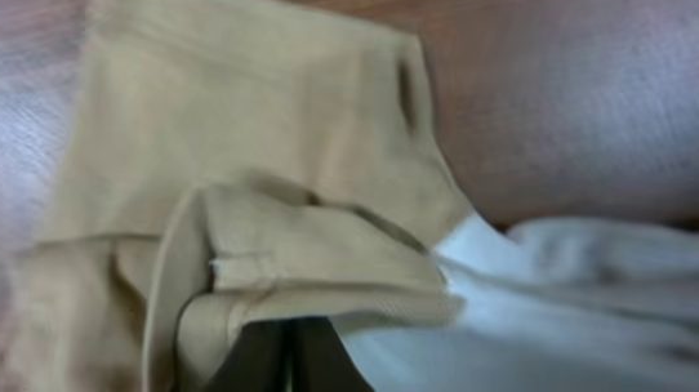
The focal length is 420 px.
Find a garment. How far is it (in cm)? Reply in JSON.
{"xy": [258, 203], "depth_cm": 10.5}
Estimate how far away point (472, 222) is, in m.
0.106
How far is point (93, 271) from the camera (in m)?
0.105
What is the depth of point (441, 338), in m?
0.106
